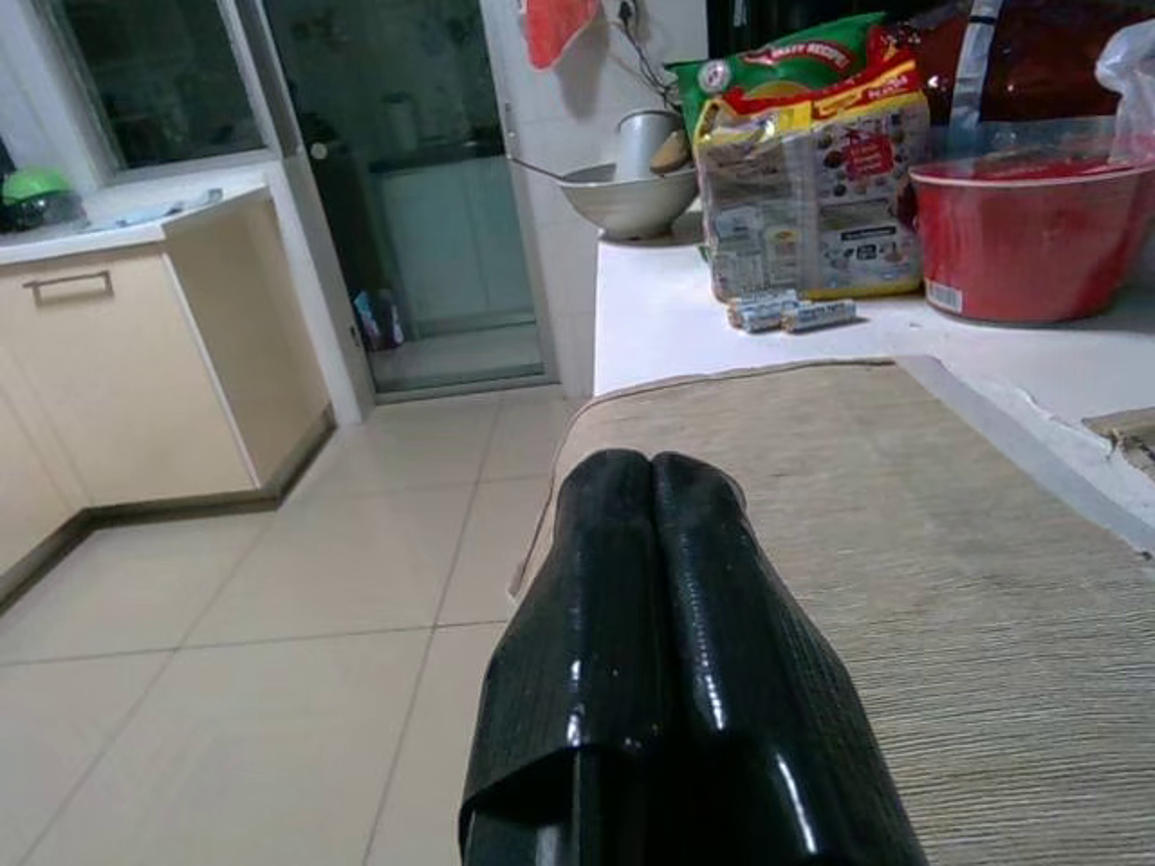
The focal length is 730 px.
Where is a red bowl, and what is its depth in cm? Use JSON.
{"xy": [1033, 239], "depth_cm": 39.8}
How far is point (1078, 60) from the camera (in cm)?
45.4
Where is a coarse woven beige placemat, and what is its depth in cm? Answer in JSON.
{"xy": [988, 617], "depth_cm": 22.2}
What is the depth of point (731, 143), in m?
0.485
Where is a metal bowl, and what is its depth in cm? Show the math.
Pixel: (627, 208)
Edge pixels: (571, 202), (690, 202)
Span in pixels = 690 − 571 = 119 px
Real span ≈ 12.2 cm
Depth = focal length × real span / span in pixels = 730 × 12.2 / 119 = 74.8 cm
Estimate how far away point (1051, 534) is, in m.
0.254
